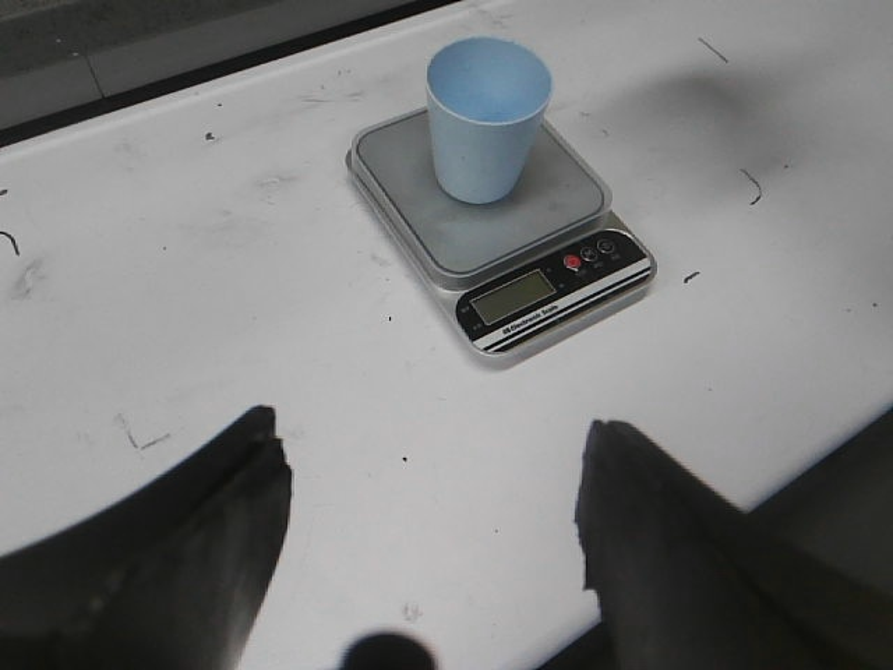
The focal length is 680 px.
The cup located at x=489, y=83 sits 43.2 cm from the camera.
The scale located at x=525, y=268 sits 45.1 cm from the camera.
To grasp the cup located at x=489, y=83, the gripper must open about 6.6 cm.
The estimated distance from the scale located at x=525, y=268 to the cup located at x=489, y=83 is 12.0 cm.
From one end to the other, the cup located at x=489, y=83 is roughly 9.9 cm.
